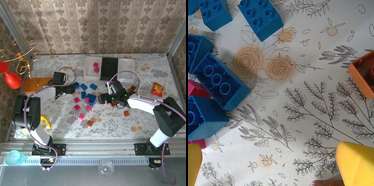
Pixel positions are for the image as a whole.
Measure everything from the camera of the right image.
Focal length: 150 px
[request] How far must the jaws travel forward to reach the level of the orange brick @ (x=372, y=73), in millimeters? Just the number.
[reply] 41
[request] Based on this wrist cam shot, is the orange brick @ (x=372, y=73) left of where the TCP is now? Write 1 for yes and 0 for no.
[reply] 0
